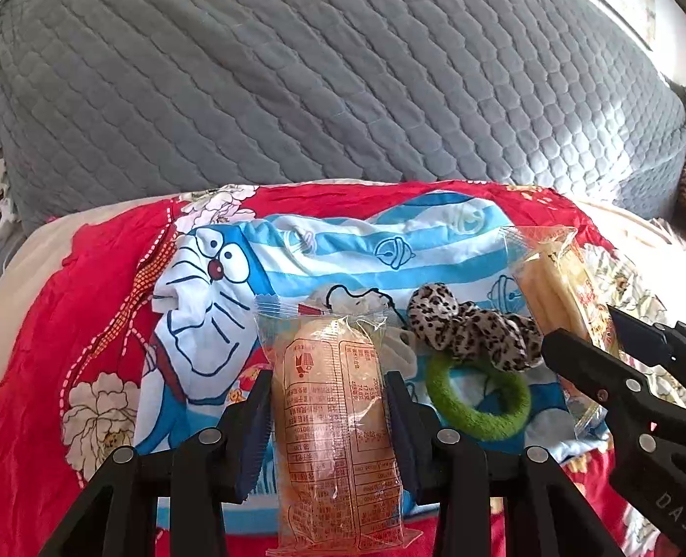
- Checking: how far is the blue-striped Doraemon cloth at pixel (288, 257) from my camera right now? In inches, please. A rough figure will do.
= 10
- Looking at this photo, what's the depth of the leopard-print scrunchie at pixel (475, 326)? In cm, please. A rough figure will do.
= 17
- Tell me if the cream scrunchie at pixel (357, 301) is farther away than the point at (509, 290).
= no
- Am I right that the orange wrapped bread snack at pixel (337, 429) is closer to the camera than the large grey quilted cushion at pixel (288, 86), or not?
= yes
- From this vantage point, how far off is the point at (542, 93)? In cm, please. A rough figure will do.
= 41
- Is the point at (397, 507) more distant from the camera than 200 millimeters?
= no
